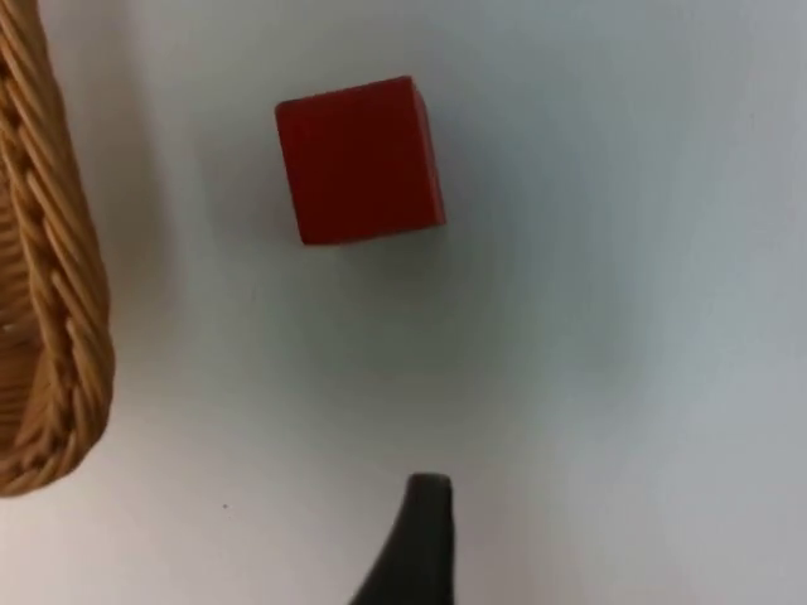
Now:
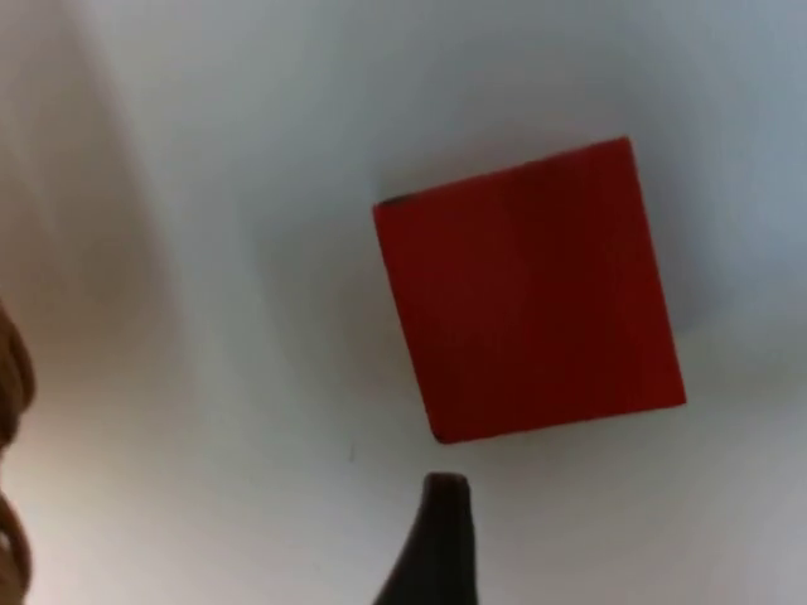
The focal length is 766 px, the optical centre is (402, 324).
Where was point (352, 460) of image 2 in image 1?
[260, 297]
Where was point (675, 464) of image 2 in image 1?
[460, 297]
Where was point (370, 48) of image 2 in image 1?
[288, 31]
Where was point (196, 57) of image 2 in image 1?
[178, 29]
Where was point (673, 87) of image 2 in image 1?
[462, 67]
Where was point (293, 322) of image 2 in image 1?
[227, 202]
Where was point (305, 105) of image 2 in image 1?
[246, 63]
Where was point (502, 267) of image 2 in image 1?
[351, 135]
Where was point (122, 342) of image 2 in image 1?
[108, 214]
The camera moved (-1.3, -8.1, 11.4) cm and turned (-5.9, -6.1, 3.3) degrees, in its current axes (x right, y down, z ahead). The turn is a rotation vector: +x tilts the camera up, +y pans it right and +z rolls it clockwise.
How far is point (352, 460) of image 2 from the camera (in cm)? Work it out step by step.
In image 1: (260, 297)
Lens distortion: small
Without the rotation = (260, 297) rotated by (5.9, 6.1, -3.3) degrees = (339, 224)
Disparity in y = 224 − 460 = -236 px
Pixels from centre = 224 − 324 = -100 px
Depth = (focal length × move down − pixels from centre × move ahead) / disparity = (766 × (-8.1) − (-100) × 11.4) / (-236) = (-6204.6 − (-1140)) / (-236) = -5064.6 / (-236) = 21.5 cm
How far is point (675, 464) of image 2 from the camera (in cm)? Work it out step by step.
In image 1: (460, 297)
Lens distortion: small
Without the rotation = (460, 297) rotated by (5.9, 6.1, -3.3) degrees = (540, 211)
Disparity in y = 211 − 464 = -253 px
Pixels from centre = 211 − 324 = -113 px
Depth = (focal length × move down − pixels from centre × move ahead) / disparity = (766 × (-8.1) − (-113) × 11.4) / (-253) = (-6204.6 − (-1288.2)) / (-253) = -4916.4 / (-253) = 19.4 cm
